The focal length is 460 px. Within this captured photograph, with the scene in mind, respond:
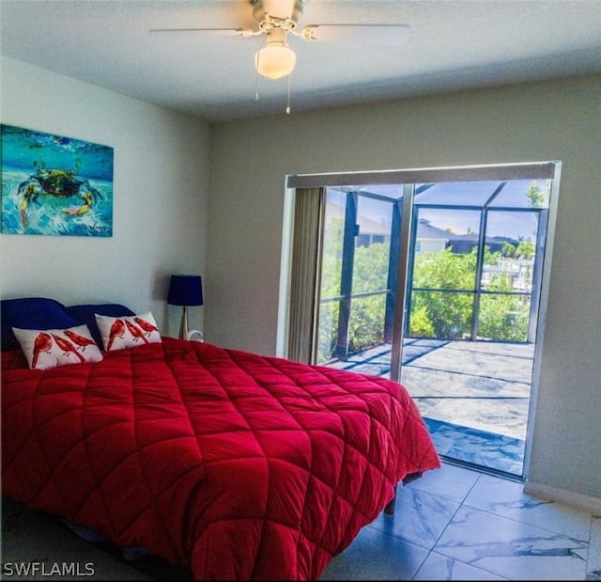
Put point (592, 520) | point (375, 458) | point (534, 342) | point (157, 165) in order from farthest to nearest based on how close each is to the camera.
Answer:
point (157, 165), point (534, 342), point (592, 520), point (375, 458)

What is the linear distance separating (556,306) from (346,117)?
199 centimetres

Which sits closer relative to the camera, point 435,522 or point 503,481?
point 435,522

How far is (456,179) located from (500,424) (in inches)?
77.6

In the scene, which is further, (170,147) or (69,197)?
(170,147)

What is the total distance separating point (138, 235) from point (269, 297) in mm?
1188

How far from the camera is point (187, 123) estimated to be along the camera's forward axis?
406cm

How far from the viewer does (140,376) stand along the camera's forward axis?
2.55m

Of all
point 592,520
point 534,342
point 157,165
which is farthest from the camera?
point 157,165

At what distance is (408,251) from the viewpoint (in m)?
3.48

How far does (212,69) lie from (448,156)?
1640 mm

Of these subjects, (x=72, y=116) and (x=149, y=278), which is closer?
(x=72, y=116)

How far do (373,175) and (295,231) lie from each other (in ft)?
2.81

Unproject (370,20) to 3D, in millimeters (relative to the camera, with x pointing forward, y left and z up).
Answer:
(2227, -335, 1296)

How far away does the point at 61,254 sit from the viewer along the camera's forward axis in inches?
128

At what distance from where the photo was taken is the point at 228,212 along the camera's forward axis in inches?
166

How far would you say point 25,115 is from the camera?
2.97 metres

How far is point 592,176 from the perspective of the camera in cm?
270

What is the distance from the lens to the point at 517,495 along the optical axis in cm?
287

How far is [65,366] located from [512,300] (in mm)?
2977

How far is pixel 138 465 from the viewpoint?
170 centimetres

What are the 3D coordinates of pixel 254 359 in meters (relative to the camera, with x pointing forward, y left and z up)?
(2.99, 0.29, -0.44)

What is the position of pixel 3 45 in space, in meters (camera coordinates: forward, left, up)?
(2.67, 1.71, 1.41)
